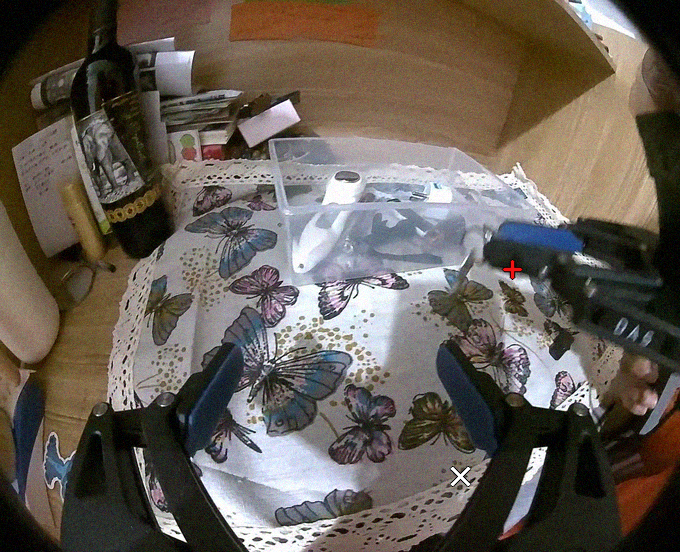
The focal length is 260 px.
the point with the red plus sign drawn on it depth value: 12.2 cm
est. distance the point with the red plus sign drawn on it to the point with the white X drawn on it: 12.8 cm
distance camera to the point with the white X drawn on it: 11.0 cm
